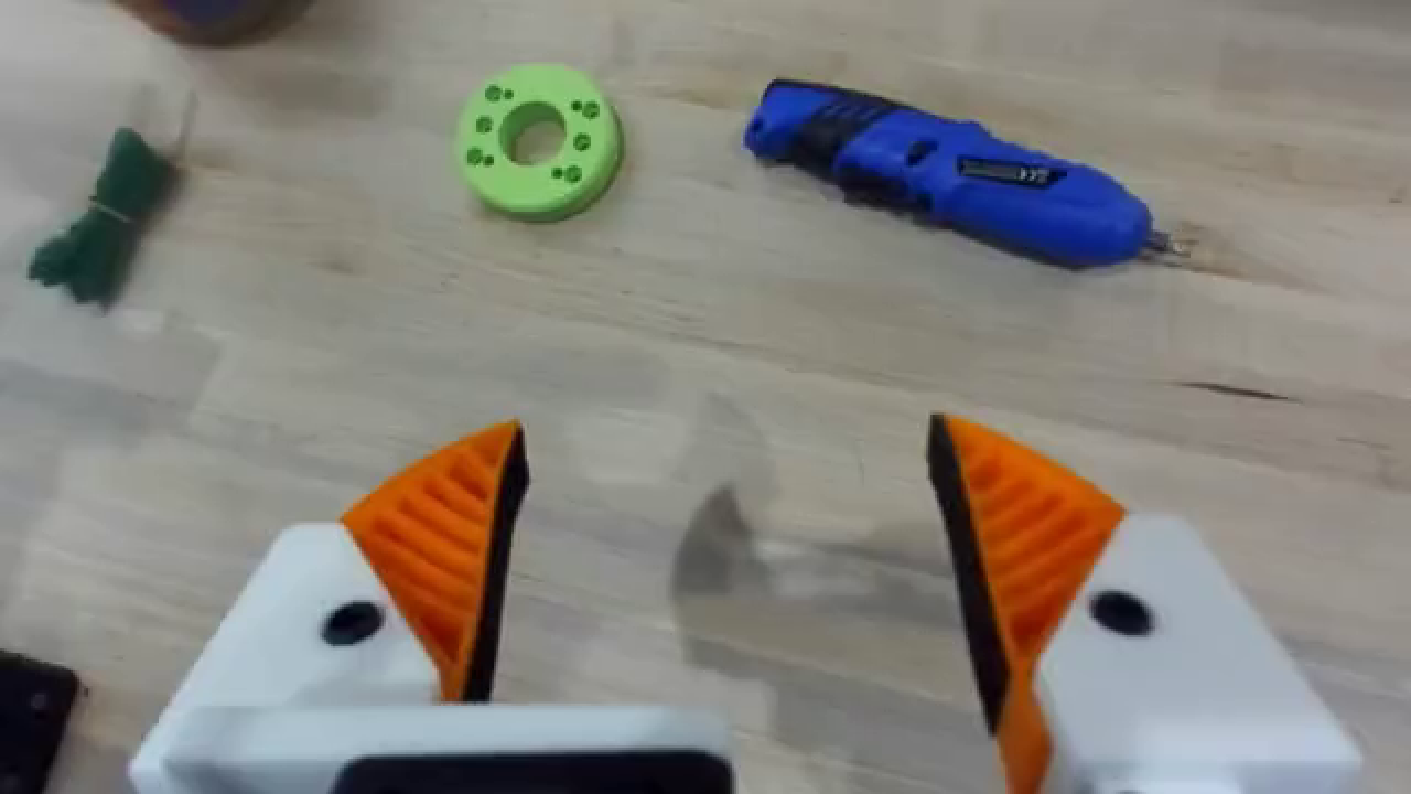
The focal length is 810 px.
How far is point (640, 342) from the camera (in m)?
0.438
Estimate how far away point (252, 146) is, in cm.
48.2
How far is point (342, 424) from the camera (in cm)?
44.7
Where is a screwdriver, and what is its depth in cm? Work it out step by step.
Position in the image: (949, 170)
Endpoints: (757, 106), (1161, 245)
Size in the image = √((1161 - 757)² + (245 - 106)²) = 427 px
Real size ≈ 22.2 cm
Distance from the camera = focal length · real size / size in the image = 810 · 22.2 / 427 = 42.1 cm
